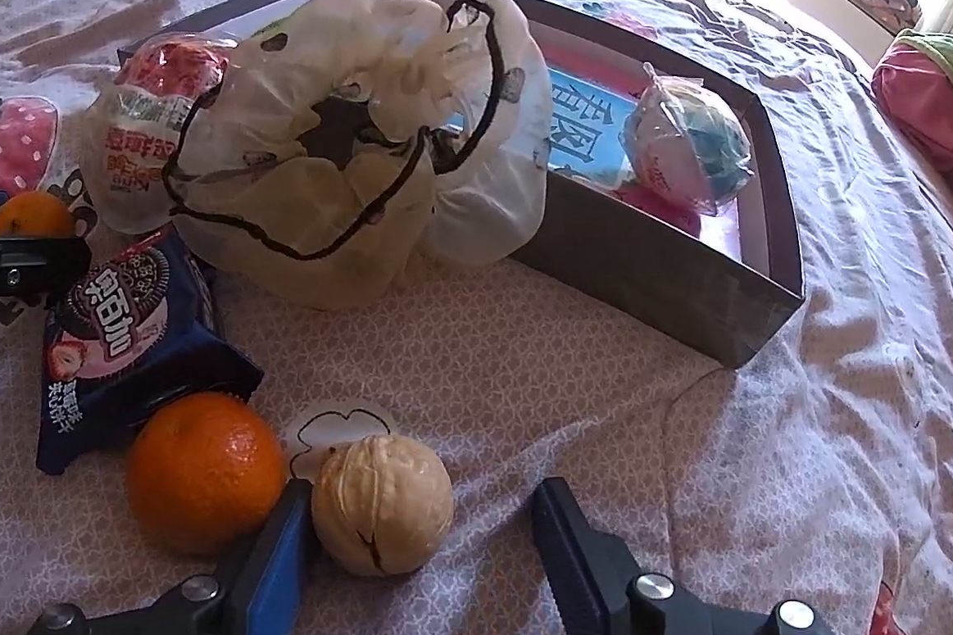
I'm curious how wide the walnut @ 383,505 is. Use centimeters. The walnut @ 383,505: about 3.1 cm.
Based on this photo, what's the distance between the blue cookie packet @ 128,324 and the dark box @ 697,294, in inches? Around 6.5 in, point to point.
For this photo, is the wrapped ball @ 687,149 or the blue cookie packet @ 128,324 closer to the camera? The nearer one is the blue cookie packet.
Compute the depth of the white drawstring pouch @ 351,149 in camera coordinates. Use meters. About 0.129 m from the camera.
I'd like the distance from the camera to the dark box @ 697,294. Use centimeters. 14.2 cm from the camera.
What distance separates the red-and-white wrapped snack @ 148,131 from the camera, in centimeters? 12.2 cm, roughly.
